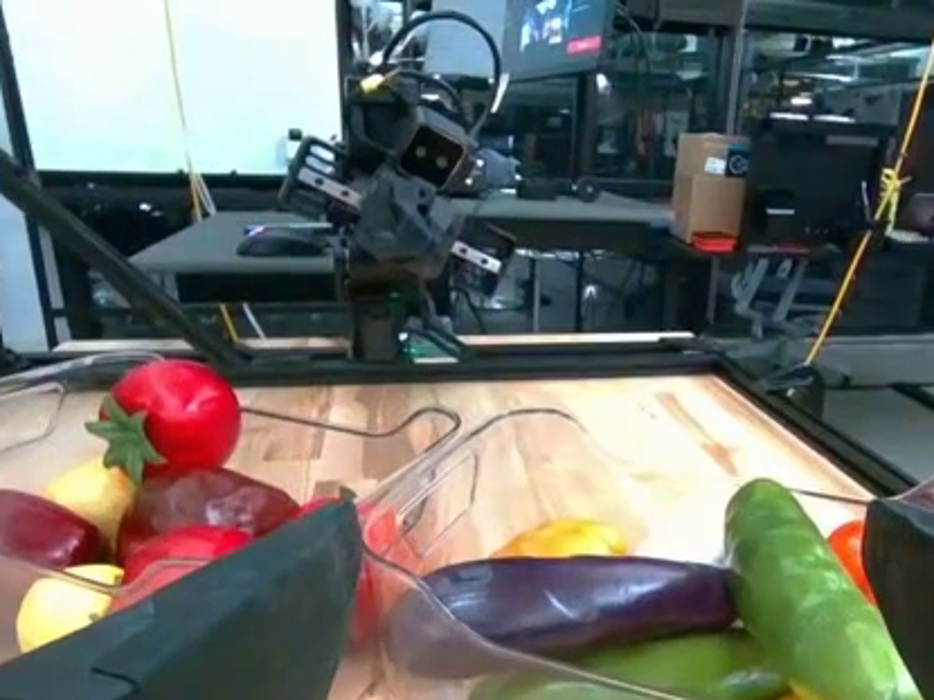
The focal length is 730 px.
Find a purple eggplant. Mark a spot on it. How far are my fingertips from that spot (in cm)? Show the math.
Where the fingertips would meet: at (625, 534), depth ≈ 10.9 cm
Purple eggplant: at (550, 606), depth ≈ 27.5 cm
Forward = object depth − fingertip depth = 27.5 − 10.9 = 16.6 cm
Right of the fingertips ≈ -1.2 cm
Down from the fingertips ≈ 5.5 cm
Straight-line distance = √(forward² + right² + down²) = √(16.6² + (-1.2)² + 5.5²) = 17.5 cm
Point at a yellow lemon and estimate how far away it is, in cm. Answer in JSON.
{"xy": [64, 606], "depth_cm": 29.7}
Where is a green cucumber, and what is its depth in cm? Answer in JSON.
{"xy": [809, 617], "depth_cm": 22.7}
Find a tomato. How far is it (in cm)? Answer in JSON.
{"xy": [169, 417], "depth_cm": 38.0}
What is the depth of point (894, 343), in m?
4.124
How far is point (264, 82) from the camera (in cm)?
294.6
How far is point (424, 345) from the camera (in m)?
0.781
